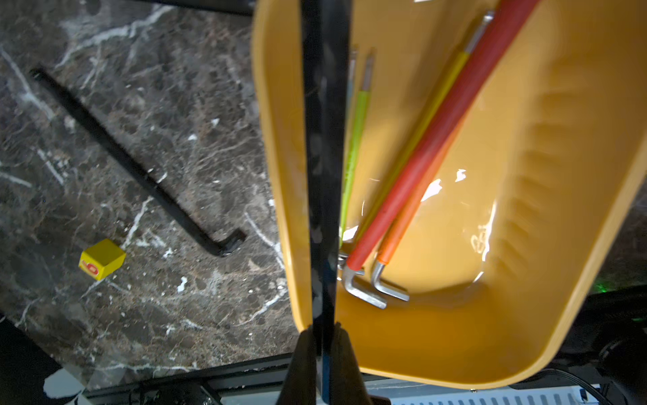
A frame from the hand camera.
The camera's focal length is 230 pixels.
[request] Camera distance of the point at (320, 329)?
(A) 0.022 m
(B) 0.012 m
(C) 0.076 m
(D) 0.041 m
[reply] (C)
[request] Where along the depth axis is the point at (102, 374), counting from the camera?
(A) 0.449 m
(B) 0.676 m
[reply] (A)
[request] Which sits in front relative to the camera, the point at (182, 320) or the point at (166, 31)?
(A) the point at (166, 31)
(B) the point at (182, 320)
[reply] (A)
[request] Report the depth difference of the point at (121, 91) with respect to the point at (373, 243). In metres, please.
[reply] 0.026 m.
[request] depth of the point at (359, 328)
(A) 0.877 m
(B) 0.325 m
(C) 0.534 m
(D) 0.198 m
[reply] (D)
